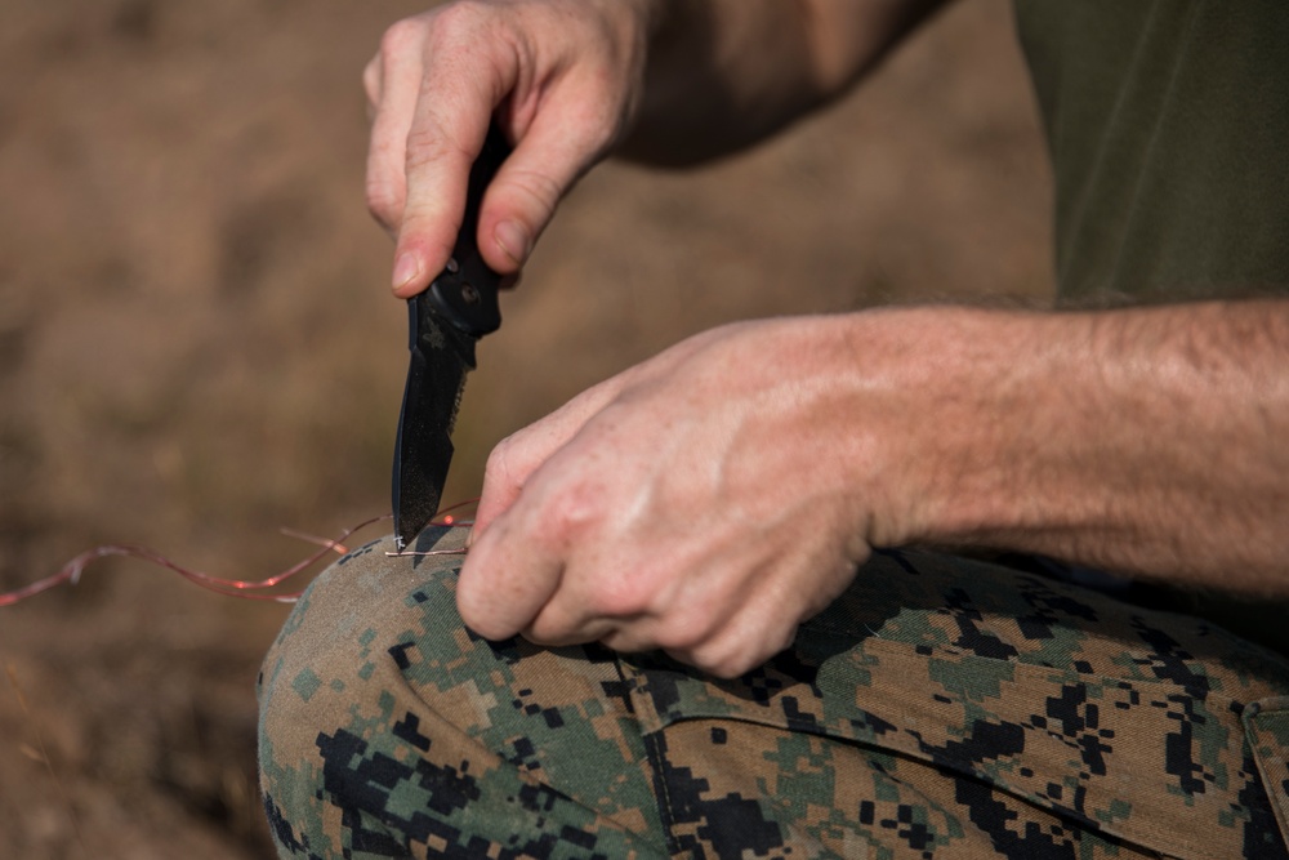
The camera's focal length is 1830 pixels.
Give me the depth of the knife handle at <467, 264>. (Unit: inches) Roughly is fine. 21 in.
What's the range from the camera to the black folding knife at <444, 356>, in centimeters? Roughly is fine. 52 cm.
